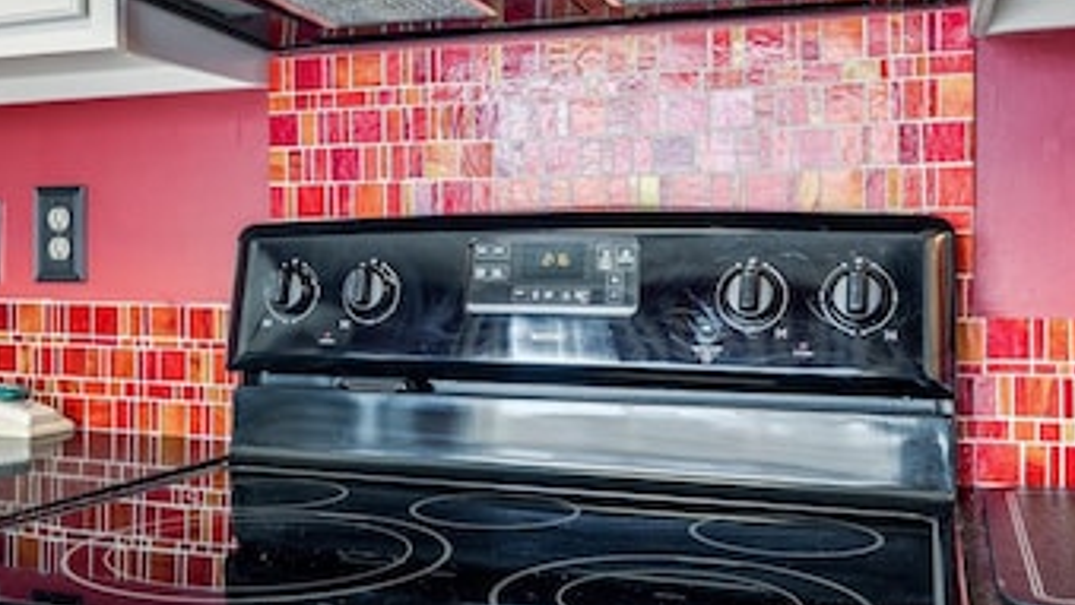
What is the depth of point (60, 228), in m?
1.645
